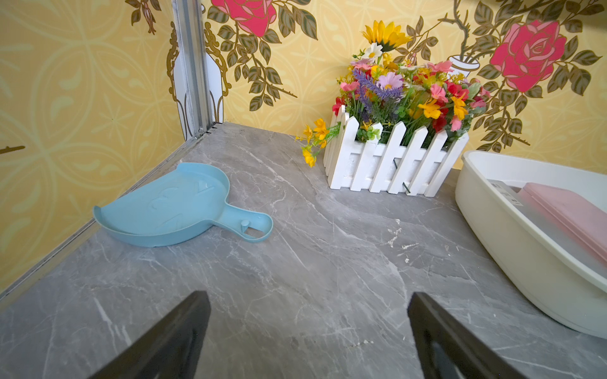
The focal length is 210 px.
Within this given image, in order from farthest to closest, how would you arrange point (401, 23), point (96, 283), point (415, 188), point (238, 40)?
point (238, 40) → point (401, 23) → point (415, 188) → point (96, 283)

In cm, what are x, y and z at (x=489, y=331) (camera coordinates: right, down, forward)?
(18.8, 14.2, 21.6)

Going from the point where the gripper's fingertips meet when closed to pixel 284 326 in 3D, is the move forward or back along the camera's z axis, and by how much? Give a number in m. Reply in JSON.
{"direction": "forward", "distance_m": 0.097}

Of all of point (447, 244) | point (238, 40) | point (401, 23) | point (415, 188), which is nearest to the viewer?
point (447, 244)

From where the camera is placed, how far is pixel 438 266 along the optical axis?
0.271 meters

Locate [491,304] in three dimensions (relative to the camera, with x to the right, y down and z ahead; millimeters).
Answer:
(211, 128, 240)

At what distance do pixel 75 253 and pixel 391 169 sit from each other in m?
0.415

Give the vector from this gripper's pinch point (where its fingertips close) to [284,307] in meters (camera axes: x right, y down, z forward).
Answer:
(-0.021, 0.062, 0.109)

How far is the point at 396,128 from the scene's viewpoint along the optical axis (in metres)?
0.308

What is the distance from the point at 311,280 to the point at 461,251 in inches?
8.71

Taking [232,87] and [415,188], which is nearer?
[415,188]

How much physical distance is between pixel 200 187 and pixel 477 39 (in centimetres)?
55.7

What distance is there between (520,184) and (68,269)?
678 millimetres

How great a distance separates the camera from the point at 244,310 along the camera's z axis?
0.648ft

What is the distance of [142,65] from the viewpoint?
34.0cm

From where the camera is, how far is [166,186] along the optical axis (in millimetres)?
302

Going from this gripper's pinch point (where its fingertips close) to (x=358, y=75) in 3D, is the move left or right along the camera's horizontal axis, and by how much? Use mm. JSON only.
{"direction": "right", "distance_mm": 58}

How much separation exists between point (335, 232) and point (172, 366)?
230 millimetres

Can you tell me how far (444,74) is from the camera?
0.954 feet

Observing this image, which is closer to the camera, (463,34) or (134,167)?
(134,167)

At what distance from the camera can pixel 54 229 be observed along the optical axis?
252 millimetres

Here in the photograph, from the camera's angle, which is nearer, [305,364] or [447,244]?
[305,364]

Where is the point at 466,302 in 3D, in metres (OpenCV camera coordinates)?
(0.180, 0.124, 0.237)

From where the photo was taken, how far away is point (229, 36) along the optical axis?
438 millimetres

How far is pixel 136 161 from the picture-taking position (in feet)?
1.186

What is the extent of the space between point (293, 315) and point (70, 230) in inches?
11.97

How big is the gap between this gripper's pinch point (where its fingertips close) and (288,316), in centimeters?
12.4
